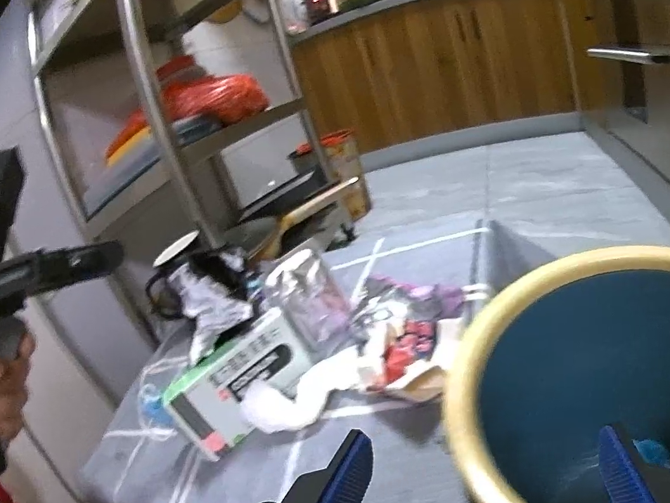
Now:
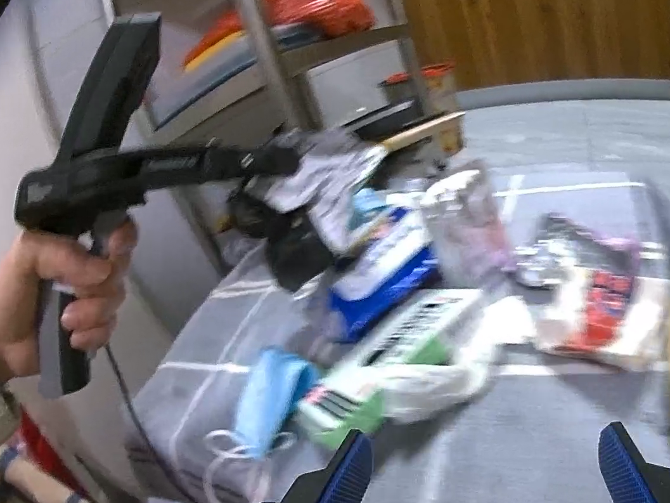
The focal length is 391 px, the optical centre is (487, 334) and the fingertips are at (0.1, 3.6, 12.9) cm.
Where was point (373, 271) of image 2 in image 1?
[243, 343]
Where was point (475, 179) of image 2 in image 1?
[307, 258]
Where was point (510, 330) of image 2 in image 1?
[342, 379]
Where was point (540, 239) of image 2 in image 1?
[369, 299]
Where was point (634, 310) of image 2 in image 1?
[437, 349]
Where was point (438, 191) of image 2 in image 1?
[279, 272]
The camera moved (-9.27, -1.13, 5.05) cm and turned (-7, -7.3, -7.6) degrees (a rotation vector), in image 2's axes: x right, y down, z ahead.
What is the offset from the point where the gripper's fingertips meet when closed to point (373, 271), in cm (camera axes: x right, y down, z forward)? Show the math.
In image 1: (243, 343)
Lens distortion: too large to triangulate
Depth ~ 27.7 cm
Right of the camera ~ -8.5 cm
Down from the camera ~ -4.6 cm
From the fingertips = (right, down, depth) - fingertips = (-8.5, -4.6, 27.7) - (0.1, 3.6, 12.9) = (-8.6, -8.2, 14.8) cm
Is that point where the fingertips would close? no
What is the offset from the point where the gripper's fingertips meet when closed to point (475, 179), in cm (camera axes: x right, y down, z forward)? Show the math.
In image 1: (307, 258)
Lens distortion: too large to triangulate
Depth ~ 26.7 cm
Right of the camera ~ -0.9 cm
Down from the camera ~ -11.2 cm
From the fingertips = (right, down, depth) - fingertips = (-0.9, -11.2, 26.7) - (0.1, 3.6, 12.9) = (-1.0, -14.8, 13.8) cm
Is that point where the fingertips would close? no
